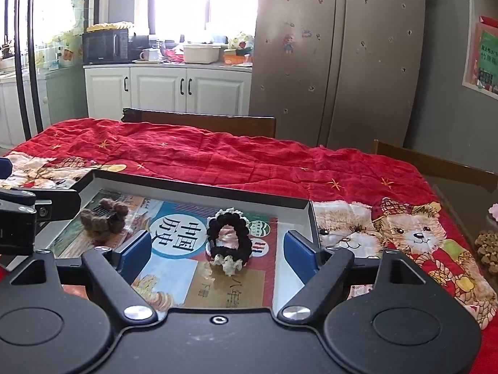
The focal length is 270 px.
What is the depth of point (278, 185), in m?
0.437
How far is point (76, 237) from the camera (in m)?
0.295
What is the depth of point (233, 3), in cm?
186.8
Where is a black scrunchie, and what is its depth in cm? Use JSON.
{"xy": [231, 219], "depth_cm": 30.0}
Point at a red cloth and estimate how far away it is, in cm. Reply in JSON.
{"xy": [184, 153], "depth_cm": 51.0}
